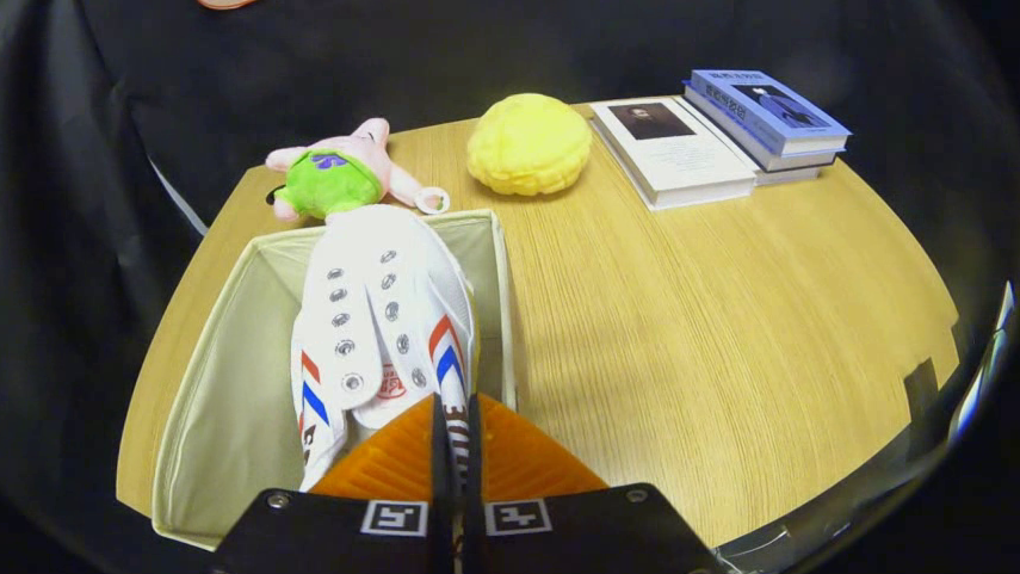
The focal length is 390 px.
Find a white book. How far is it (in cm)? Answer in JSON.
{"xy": [688, 167], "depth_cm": 43.8}
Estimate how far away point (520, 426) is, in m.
0.111
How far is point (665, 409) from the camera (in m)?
0.259
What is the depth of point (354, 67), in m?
0.701
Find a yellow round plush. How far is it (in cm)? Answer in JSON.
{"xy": [529, 140], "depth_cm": 44.4}
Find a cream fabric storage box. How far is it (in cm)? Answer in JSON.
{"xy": [227, 456], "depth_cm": 17.9}
